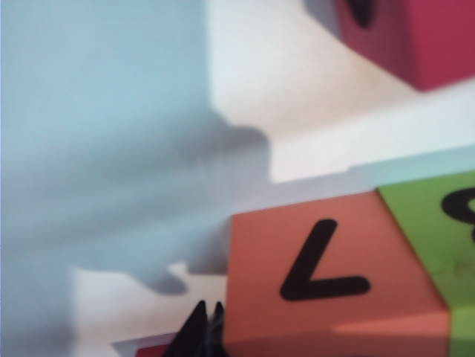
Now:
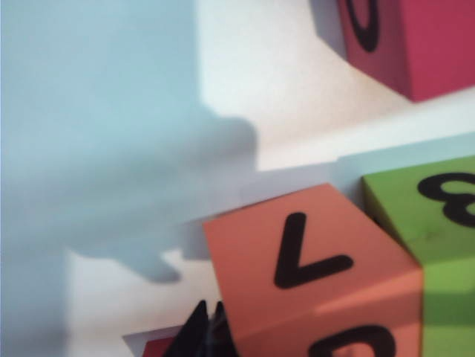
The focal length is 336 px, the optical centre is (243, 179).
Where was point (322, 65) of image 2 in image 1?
[314, 48]
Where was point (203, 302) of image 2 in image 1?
on the gripper
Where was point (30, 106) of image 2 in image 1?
out of view
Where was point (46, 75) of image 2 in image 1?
out of view
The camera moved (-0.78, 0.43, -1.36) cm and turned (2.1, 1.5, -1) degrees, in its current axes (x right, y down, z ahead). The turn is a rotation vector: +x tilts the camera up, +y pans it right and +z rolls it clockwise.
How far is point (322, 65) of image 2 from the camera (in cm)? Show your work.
Same point in image 1: (314, 48)
Lens distortion: small
Without the rotation = (314, 48) rotated by (-2.1, -1.5, 1) degrees = (306, 64)
Parallax in x = 306 − 322 = -16 px
Pixels from centre = 306 − 243 = 63 px
Depth = (focal length × move right − pixels from centre × move ahead) / parallax = (336 × (-0.78) − 63 × (-1.36)) / (-16) = (-262.08 − (-85.68)) / (-16) = -176.4 / (-16) = 11.0 cm
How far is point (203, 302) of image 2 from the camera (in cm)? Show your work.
Same point in image 1: it moves with the camera, so can't triangulate
Depth ≈ 9.2 cm
